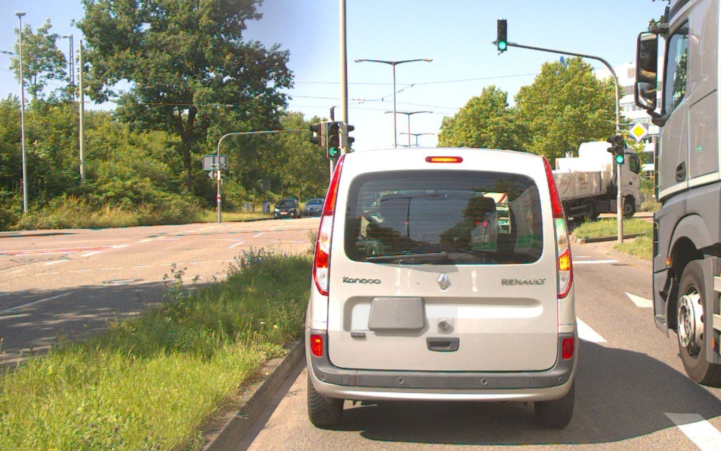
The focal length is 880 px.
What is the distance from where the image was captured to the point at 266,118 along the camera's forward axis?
76930 mm

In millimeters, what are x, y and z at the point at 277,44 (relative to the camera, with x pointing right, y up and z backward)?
(-7033, 14530, -74331)

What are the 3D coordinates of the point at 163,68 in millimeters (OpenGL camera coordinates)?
(-15220, 11608, -68770)

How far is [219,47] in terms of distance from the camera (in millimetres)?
70882

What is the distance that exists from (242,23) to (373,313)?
69.8 m

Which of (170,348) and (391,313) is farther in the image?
(170,348)

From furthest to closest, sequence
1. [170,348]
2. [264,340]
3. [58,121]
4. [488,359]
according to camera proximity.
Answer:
1. [58,121]
2. [264,340]
3. [170,348]
4. [488,359]

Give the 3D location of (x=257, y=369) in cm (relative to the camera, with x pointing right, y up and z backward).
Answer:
(-77, -102, -665)

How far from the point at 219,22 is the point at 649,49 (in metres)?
68.0

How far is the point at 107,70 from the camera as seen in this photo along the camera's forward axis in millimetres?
71255

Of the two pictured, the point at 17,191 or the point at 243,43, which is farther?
the point at 243,43

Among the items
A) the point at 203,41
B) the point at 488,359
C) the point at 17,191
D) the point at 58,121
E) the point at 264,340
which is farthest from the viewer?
the point at 203,41

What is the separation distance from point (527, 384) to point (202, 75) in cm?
6842

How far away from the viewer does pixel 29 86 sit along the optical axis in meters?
56.8

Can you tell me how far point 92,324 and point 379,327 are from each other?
672cm

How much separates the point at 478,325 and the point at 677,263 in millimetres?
3150

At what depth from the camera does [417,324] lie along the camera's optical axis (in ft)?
17.8

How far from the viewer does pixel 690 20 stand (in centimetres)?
738

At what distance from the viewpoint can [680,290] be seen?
25.4ft

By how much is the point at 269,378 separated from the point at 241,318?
1.89 metres

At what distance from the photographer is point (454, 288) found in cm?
520

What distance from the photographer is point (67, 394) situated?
5.71m

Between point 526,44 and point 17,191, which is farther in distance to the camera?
point 17,191
